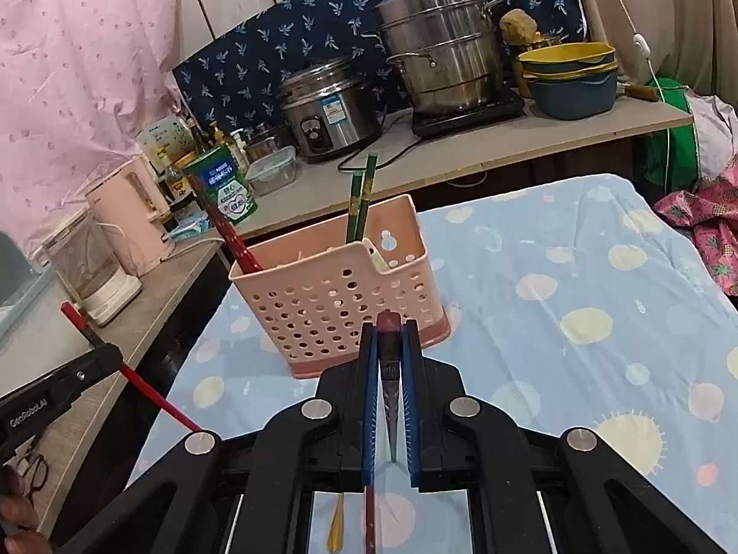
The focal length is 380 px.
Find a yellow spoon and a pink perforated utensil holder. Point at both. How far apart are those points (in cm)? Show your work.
Yellow spoon: pixel (335, 526), depth ≈ 23.9 cm
Pink perforated utensil holder: pixel (338, 295), depth ≈ 34.5 cm
Offset across the image ≈ 18.1 cm
Depth offset = 34.5 - 23.9 = 10.6 cm
Straight-line distance = √(offset across the image² + depth offset²) = √(18.1² + 10.6²) = 21.0 cm
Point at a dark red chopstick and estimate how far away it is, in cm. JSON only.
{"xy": [369, 532], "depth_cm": 23.0}
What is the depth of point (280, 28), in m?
1.087
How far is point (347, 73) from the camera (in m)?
0.967
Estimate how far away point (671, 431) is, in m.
0.208
